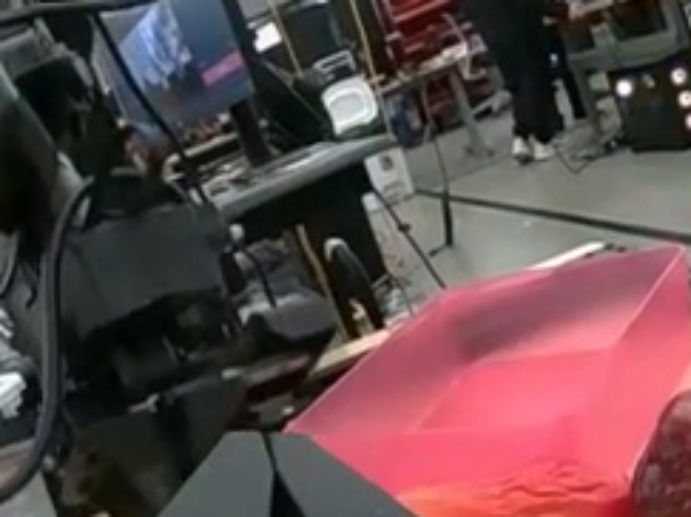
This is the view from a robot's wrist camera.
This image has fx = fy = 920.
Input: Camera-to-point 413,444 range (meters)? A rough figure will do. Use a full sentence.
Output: The photo places point 413,444 at a depth of 0.5 m.
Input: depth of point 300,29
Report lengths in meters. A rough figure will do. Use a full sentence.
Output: In camera coordinates, point 300,29 has a depth of 4.9 m.
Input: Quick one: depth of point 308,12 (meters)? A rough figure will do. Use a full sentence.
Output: In camera coordinates, point 308,12 has a depth of 4.9 m.
